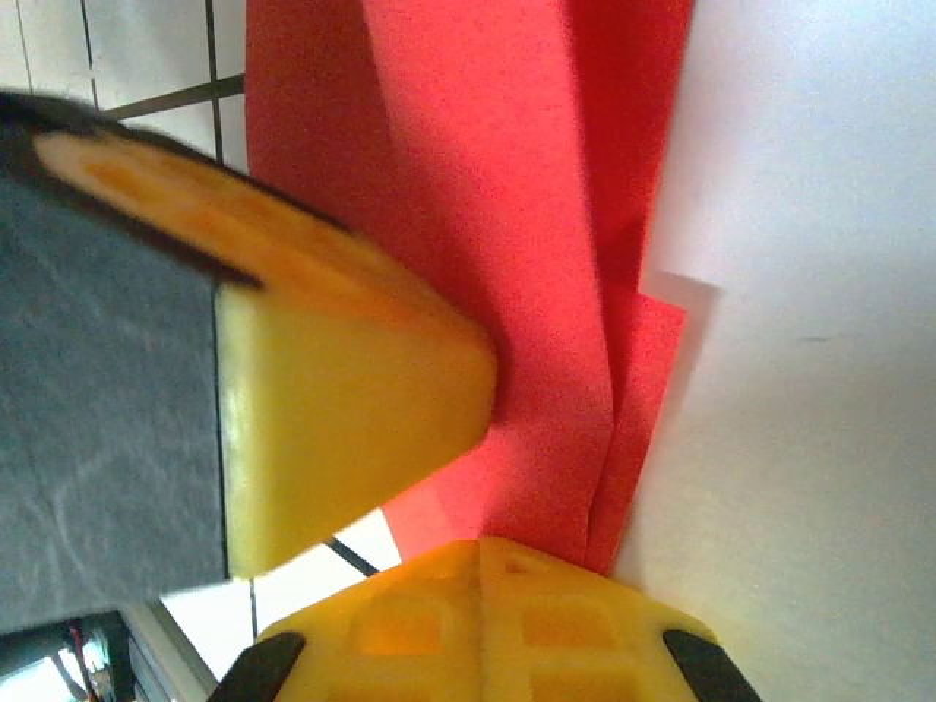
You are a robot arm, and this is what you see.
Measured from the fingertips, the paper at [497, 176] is 2.4in away.
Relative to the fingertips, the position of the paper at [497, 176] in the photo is higher.
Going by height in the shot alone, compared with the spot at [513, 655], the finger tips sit higher.
